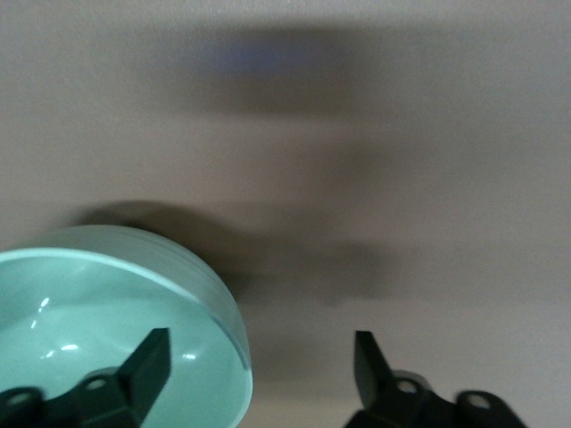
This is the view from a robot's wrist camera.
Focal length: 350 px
From where this photo was taken, how far away is the surface at column 547, row 53?
A. 82 millimeters B. 136 millimeters C. 49 millimeters
-> B
What distance separates the surface at column 227, row 43 from the camera?
A. 95 millimeters B. 138 millimeters
-> B
The surface at column 154, row 190 — depth?
A. 169 millimeters B. 81 millimeters
-> A
Could you figure out which of the surface at column 417, row 274 and the surface at column 368, row 340 is farther away?
A. the surface at column 368, row 340 B. the surface at column 417, row 274
-> B
